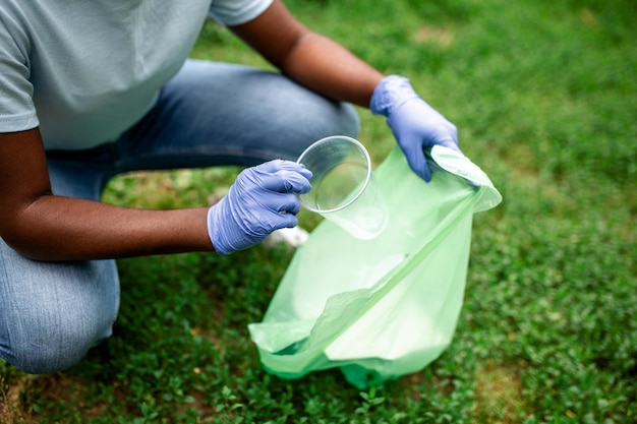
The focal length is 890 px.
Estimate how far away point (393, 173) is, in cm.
121.6
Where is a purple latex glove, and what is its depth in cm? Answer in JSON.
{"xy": [412, 122], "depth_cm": 115.3}
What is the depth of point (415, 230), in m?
1.190
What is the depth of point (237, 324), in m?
1.304
